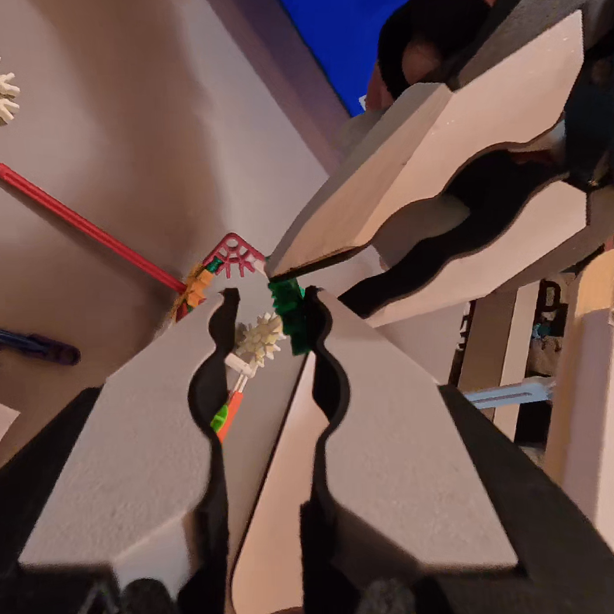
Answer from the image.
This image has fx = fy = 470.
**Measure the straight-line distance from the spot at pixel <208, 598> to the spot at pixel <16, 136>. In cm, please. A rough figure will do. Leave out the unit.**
26

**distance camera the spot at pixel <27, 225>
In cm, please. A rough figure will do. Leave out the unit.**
21

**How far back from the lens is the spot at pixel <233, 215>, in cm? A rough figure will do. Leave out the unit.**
30

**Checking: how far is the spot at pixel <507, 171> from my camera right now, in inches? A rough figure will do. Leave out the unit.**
6

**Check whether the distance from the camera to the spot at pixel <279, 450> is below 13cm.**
No

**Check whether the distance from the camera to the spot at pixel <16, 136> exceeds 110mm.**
Yes

